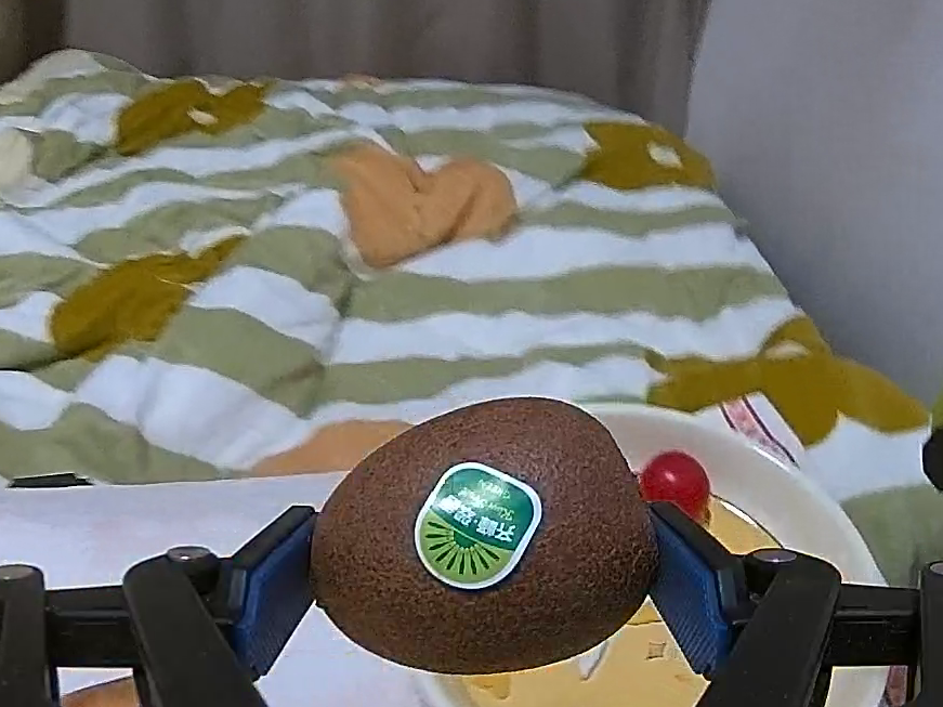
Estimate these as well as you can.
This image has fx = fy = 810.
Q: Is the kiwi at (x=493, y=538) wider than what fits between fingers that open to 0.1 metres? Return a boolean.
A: false
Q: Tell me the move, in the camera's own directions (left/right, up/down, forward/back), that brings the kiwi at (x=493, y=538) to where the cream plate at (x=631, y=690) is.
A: 0.055 metres to the right, then 0.104 metres down, then 0.164 metres forward
